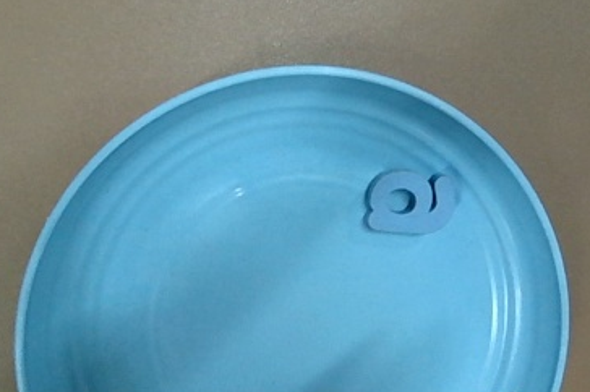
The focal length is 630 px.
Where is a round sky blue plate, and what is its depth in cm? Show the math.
Location: (214, 287)
Endpoints: (20, 315), (566, 315)
Span in pixels = 566 - 20 = 546 px
Actual span: about 19.5 cm
Depth = focal length * actual span / span in pixels = 630 * 19.5 / 546 = 22.5 cm
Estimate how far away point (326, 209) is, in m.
0.242
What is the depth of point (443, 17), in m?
0.245
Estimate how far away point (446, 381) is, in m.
0.255
